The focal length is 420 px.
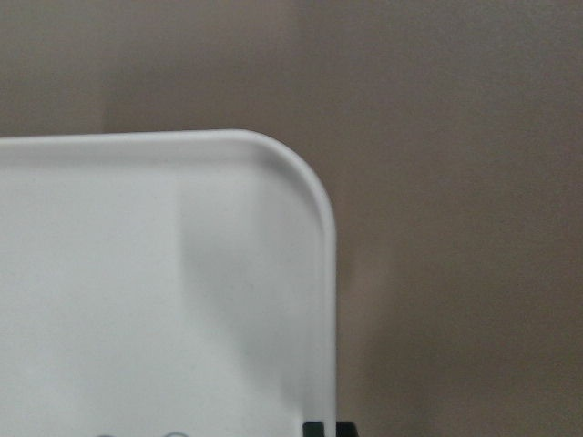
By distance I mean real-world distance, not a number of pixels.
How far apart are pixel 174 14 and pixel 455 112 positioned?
179mm

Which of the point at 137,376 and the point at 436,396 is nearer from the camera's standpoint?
the point at 137,376

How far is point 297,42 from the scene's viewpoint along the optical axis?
235 millimetres

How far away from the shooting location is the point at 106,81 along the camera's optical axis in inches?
11.29

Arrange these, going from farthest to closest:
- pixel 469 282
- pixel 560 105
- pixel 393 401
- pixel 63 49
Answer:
pixel 63 49
pixel 393 401
pixel 469 282
pixel 560 105

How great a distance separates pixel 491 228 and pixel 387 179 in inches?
2.24

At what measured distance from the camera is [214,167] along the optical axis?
0.214 metres

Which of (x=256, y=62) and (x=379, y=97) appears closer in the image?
(x=379, y=97)

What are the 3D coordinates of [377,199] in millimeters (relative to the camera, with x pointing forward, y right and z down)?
(228, 46, -9)

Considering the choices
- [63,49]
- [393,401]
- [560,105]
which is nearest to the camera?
[560,105]

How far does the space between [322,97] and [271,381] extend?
0.491 ft

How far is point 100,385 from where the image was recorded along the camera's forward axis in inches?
7.76

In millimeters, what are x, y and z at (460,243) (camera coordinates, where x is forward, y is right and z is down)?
(216, 86, 14)

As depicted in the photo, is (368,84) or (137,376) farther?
(368,84)

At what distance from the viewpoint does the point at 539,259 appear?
0.203 metres

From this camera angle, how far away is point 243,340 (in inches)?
7.82

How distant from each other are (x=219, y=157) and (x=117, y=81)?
0.395 feet

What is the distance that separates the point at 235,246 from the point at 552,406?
175mm

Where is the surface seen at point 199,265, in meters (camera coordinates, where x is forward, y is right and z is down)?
(0.199, -0.044, 0.023)

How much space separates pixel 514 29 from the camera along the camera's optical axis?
19.6cm

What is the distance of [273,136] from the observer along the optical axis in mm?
245

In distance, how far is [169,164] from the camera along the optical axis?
8.36 inches
